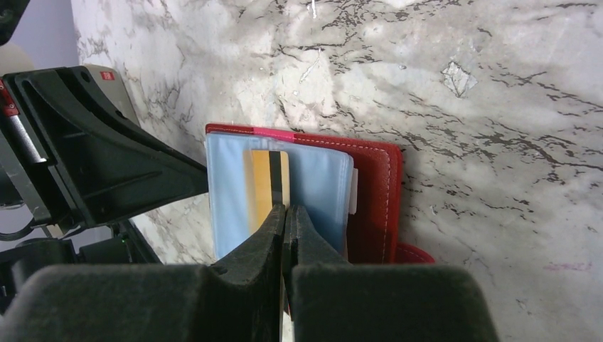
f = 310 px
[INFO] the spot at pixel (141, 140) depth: 21.6 centimetres
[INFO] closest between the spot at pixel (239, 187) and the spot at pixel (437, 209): the spot at pixel (437, 209)
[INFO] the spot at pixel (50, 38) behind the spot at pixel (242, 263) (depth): 42.4 centimetres
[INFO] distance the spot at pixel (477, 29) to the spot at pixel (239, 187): 14.5 centimetres
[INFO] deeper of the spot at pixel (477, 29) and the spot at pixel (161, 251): the spot at pixel (161, 251)
